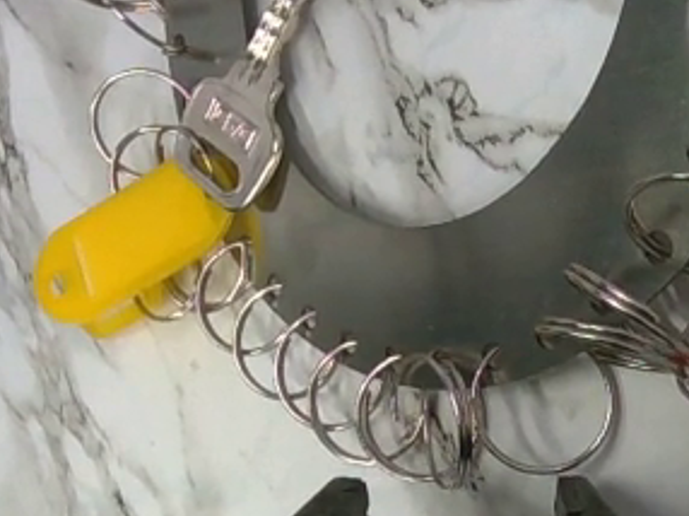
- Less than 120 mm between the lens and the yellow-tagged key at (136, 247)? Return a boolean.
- false
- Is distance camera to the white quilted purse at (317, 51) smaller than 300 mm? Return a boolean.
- I can't see the white quilted purse here.
